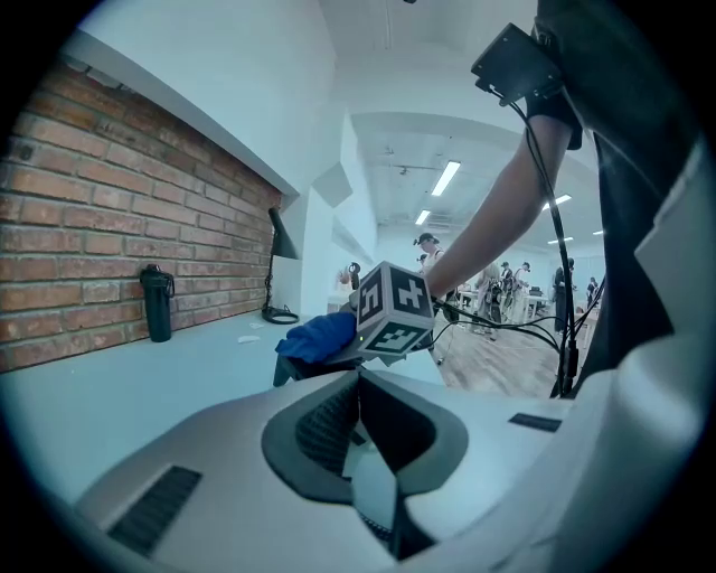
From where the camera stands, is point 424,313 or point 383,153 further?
point 383,153

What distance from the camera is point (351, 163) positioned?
1.07 meters

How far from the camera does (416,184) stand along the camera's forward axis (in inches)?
133.39

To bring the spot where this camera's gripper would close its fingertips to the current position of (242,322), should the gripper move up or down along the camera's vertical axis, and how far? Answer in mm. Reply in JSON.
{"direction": "down", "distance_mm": 93}

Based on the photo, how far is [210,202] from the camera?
0.47 meters

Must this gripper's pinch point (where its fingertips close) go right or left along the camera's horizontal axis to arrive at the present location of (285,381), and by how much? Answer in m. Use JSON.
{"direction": "left", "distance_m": 0.144}

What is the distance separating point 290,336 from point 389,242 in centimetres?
510.6

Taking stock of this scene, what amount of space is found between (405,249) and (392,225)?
0.84 metres

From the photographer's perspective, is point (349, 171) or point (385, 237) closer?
point (349, 171)

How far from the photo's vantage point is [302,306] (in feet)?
2.99

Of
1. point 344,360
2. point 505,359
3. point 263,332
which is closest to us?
point 344,360

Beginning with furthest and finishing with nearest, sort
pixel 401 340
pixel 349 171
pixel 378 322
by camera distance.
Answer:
pixel 349 171 → pixel 401 340 → pixel 378 322

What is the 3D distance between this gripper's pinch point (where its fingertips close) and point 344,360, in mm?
134

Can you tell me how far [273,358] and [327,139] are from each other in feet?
3.82

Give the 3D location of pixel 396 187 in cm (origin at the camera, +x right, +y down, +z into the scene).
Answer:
(89.7, -232.2, 362.2)

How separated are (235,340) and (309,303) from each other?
0.56m

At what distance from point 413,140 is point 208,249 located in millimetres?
3095

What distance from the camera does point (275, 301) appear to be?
3.014 ft

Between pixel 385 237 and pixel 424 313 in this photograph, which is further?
pixel 385 237

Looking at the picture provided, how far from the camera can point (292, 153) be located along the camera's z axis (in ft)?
2.32

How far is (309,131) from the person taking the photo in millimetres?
800

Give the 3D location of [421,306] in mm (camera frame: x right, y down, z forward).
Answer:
(65, 21, 169)

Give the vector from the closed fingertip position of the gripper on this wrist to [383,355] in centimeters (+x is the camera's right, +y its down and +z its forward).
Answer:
(2.1, 3.0, 8.1)

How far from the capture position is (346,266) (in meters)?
2.59

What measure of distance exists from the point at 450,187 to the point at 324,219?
3658 millimetres

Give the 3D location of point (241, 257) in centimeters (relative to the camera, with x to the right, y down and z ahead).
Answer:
(-53.1, -12.5, 67.1)

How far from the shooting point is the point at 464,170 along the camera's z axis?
2627 millimetres
